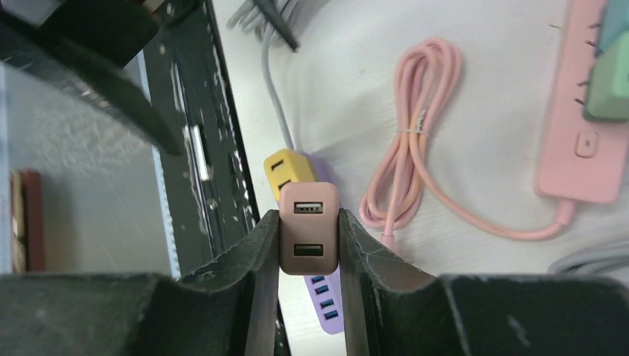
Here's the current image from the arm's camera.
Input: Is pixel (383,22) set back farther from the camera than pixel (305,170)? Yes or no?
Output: Yes.
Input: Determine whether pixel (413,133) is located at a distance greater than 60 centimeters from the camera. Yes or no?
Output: No.
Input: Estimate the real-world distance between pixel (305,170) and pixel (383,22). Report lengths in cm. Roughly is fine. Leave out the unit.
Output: 17
